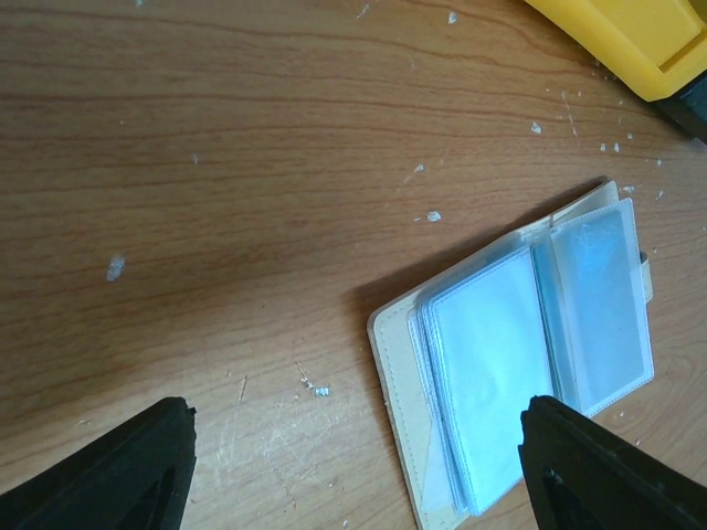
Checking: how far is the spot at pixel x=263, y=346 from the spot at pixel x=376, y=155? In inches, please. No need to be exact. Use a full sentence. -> The vector from the spot at pixel x=263, y=346 to the spot at pixel x=376, y=155 has a length of 3 inches.
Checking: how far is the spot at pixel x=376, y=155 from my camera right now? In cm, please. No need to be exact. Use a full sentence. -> From the lens, the spot at pixel x=376, y=155 is about 14 centimeters away.
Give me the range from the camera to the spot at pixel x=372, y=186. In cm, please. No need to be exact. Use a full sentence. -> In this image, the depth of the spot at pixel x=372, y=186 is roughly 14 centimeters.
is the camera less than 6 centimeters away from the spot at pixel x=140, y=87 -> No
